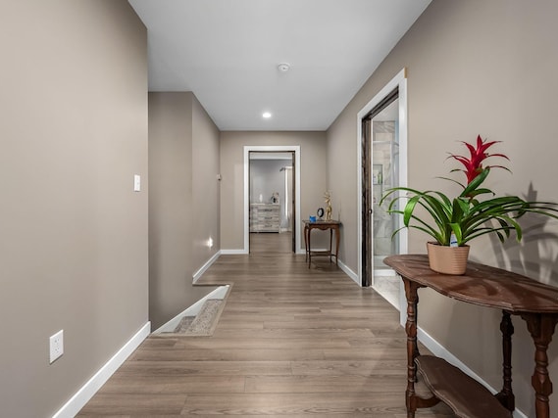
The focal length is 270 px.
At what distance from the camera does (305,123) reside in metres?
4.76

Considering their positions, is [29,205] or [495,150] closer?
[29,205]

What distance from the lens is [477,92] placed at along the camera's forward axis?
146 cm

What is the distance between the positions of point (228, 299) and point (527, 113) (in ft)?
8.92

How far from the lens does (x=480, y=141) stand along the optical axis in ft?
3.89

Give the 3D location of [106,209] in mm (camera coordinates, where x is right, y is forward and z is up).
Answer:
(-1034, 1592, 0)

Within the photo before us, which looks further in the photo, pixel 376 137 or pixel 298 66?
pixel 376 137

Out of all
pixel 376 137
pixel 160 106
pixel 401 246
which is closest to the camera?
pixel 401 246

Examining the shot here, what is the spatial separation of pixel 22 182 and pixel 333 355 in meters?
1.93

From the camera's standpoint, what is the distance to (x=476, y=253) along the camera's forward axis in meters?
1.47

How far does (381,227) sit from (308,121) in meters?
2.17

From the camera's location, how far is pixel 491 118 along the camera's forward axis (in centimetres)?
136

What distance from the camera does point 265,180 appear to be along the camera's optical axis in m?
10.2

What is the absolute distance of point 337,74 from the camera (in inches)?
115

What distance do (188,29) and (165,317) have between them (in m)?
3.16

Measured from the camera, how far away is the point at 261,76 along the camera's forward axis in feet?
9.63

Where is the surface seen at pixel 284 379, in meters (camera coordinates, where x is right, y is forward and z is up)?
(0.03, 1.58, -1.01)

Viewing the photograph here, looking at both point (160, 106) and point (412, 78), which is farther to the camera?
point (160, 106)

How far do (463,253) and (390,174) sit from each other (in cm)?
316

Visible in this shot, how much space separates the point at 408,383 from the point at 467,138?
1.35 meters

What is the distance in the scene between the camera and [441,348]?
1759mm

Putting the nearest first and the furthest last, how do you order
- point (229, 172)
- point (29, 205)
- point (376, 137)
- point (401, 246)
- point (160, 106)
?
1. point (29, 205)
2. point (401, 246)
3. point (160, 106)
4. point (376, 137)
5. point (229, 172)

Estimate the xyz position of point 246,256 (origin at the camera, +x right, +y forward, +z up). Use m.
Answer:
(-0.61, 4.99, -0.90)
